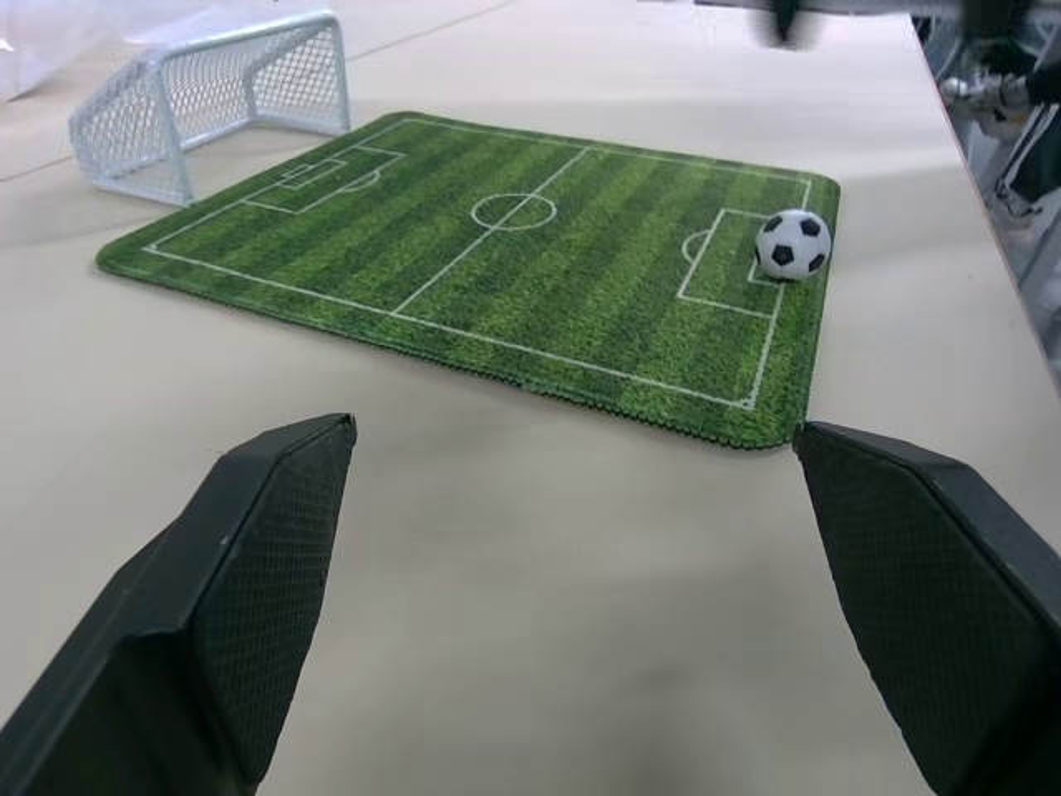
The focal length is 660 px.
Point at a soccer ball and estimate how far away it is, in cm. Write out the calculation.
Pixel: (793, 246)
Edges: (755, 245), (831, 245)
Size in the image = 831 - 755 = 76 px
Actual size ≈ 2.3 cm
Distance from the camera = focal length · actual size / size in the image = 660 · 2.3 / 76 = 20.0 cm
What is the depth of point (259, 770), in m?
0.067
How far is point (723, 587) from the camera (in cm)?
12.0
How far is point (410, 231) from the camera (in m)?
0.238
